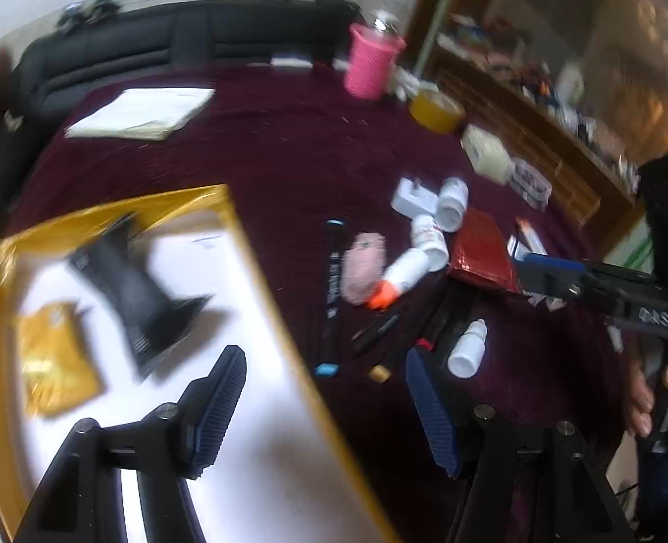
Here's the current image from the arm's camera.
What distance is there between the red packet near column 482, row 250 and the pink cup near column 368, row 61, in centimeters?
41.5 cm
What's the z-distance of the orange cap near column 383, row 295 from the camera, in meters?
0.243 m
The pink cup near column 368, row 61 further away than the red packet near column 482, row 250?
Yes
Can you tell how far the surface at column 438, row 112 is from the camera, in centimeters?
49.0 cm
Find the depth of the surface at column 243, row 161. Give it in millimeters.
329 mm
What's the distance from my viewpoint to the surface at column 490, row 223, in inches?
12.9 in
